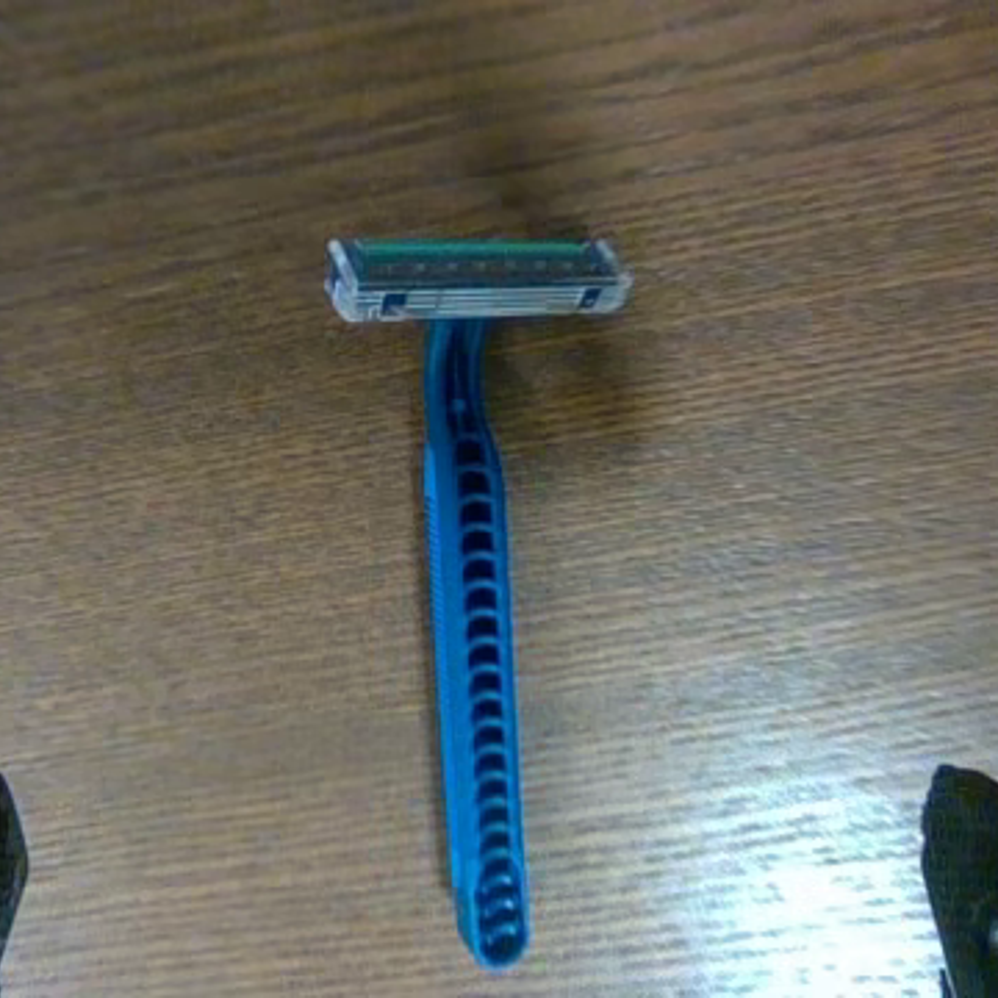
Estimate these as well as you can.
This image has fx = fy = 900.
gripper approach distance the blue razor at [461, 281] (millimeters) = 52
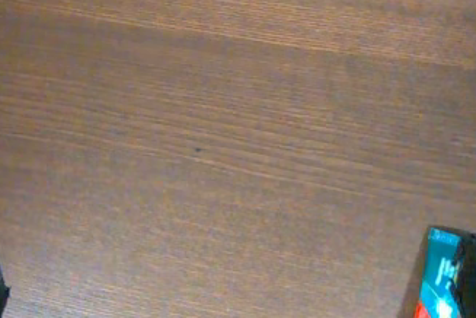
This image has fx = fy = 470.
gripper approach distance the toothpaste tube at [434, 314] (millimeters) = 153
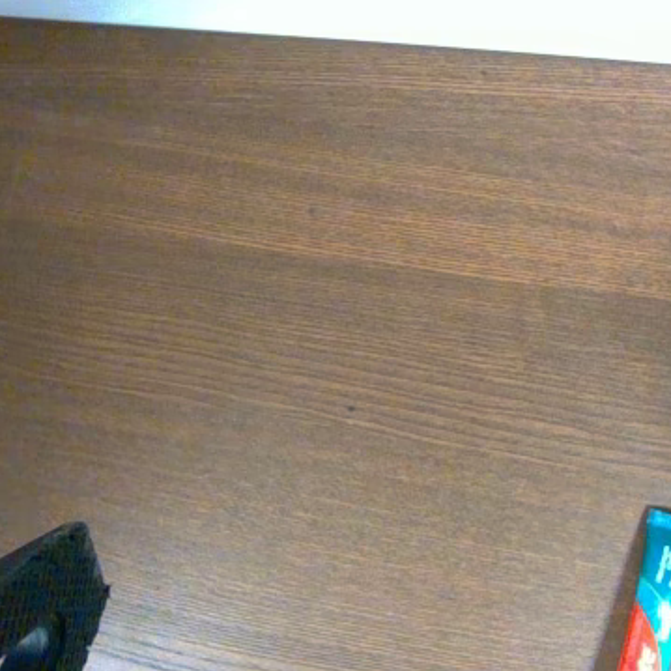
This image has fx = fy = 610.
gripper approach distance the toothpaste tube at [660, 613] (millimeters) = 154
